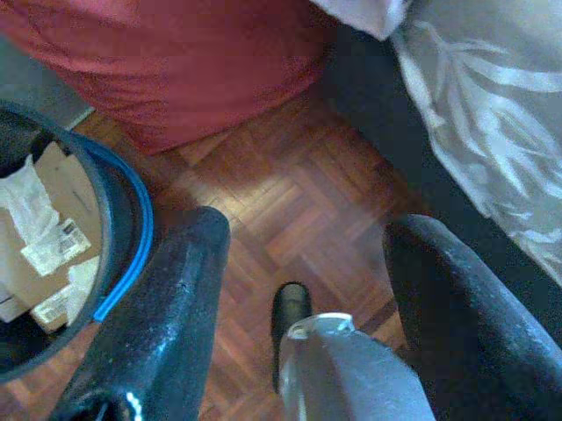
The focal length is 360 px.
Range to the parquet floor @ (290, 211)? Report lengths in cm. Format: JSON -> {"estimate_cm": 63.9}
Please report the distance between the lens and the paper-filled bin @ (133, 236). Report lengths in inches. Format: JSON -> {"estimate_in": 16.1}
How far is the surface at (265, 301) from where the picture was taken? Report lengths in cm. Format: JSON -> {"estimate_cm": 62.8}
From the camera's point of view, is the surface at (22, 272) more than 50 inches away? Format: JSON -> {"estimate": false}
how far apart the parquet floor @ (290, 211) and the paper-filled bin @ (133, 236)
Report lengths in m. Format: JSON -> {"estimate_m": 0.298}
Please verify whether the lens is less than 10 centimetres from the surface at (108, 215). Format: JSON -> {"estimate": false}
